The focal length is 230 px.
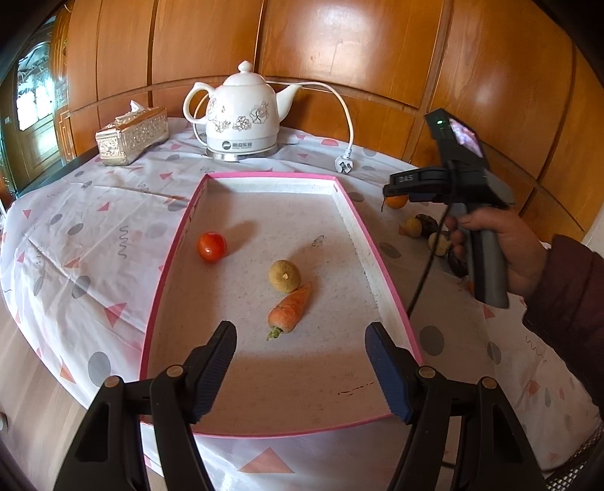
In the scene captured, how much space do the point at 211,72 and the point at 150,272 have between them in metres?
0.55

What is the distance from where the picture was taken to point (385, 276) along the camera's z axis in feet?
0.64

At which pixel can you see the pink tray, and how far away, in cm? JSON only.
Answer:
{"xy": [378, 261], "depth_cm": 20.8}

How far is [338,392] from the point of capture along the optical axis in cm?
14.5

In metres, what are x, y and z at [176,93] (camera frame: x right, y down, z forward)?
(-0.355, -0.489, 0.463)

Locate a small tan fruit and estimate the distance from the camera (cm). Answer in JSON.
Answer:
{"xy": [285, 276], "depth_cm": 18.5}

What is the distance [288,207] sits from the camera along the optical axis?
11.46 inches

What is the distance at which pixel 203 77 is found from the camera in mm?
426

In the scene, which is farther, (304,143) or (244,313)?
(304,143)

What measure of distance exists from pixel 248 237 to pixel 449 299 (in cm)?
23.9

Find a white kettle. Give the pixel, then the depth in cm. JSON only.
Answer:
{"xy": [242, 113], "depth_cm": 33.3}

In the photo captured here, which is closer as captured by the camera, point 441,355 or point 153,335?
point 153,335

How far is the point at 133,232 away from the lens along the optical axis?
0.23m

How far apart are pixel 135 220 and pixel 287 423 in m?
0.30

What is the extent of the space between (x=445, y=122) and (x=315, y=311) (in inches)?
9.12

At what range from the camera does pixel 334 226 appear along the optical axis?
0.910ft

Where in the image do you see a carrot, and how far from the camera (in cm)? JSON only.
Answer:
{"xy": [290, 311], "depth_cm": 16.6}

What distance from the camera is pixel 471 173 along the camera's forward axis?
15.2cm

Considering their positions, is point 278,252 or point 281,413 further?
point 278,252

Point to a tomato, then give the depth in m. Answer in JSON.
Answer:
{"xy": [211, 246], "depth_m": 0.199}

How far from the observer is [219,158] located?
39.4cm

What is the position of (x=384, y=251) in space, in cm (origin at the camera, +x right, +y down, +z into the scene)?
(9.9, -1.4, 26.0)
